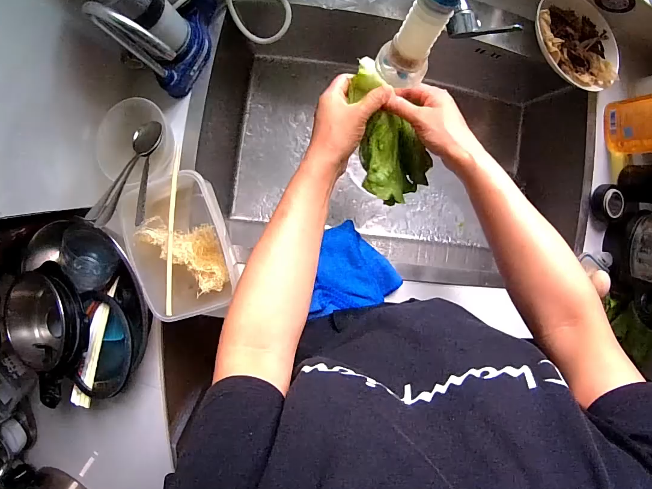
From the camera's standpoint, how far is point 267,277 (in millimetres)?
337

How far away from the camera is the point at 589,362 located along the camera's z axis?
228 millimetres

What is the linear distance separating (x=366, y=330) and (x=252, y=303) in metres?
0.125

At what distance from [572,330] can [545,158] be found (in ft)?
2.211

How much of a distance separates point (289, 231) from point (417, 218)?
42.0 cm

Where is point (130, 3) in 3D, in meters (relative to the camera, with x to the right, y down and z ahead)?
(-0.193, -0.226, 0.262)

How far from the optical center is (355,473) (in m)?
0.174

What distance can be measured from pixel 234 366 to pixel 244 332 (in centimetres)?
3.2

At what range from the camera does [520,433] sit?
0.584 ft

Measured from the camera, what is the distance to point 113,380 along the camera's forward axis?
1.399ft

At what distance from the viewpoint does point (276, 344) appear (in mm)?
321

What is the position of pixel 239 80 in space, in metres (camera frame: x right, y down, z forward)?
(-0.169, -0.308, 0.640)

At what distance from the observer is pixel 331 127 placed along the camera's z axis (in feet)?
1.197

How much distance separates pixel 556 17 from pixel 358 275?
20.85 inches

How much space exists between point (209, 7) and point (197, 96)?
13.1 centimetres

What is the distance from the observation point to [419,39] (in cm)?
24.1

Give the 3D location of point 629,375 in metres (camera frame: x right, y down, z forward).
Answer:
(0.228, 0.104, 0.198)

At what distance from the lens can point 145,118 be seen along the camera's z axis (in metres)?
0.449
